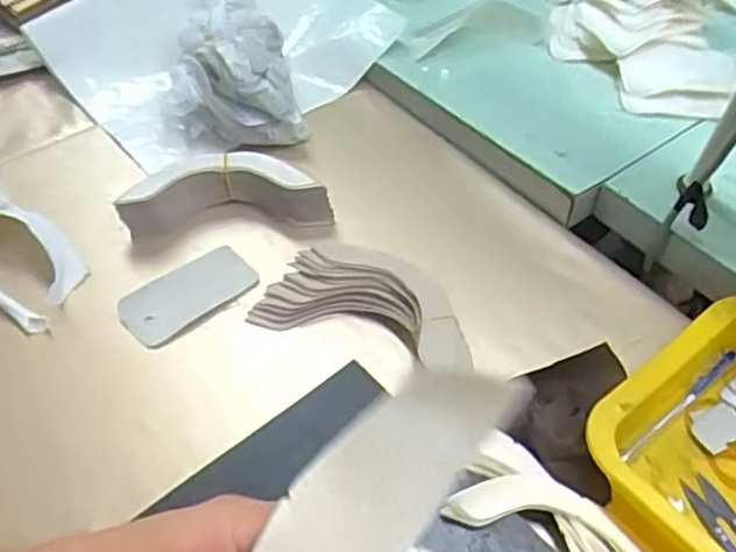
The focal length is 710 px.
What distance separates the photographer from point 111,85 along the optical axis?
702 millimetres

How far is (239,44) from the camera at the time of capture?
26.06 inches

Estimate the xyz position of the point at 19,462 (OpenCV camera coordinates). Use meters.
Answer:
(-0.224, 0.120, 0.458)

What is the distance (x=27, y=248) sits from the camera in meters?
0.564

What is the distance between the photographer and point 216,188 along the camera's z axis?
0.607m

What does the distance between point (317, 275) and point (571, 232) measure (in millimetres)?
229

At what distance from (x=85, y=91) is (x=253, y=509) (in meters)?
0.601

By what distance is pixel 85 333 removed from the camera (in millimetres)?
532

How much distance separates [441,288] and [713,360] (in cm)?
20.3

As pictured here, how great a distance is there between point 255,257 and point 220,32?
238 mm

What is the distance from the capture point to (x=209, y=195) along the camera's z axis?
1.993 ft

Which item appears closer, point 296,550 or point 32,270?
point 296,550

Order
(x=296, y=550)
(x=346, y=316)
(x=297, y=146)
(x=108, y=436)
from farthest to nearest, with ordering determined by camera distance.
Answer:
(x=297, y=146) > (x=346, y=316) > (x=108, y=436) > (x=296, y=550)

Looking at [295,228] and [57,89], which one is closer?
[295,228]

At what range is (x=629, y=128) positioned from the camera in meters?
0.660

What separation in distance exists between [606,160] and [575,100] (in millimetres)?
88

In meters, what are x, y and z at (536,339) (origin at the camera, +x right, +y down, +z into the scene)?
(0.126, 0.048, 0.533)

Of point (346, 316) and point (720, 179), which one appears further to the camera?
point (720, 179)

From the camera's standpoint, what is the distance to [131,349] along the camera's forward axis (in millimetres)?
522

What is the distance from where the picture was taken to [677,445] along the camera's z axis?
476 mm

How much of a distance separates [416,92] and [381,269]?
10.67 inches

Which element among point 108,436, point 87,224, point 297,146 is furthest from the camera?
point 297,146

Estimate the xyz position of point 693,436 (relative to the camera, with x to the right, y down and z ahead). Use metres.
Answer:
(0.220, 0.108, 0.481)
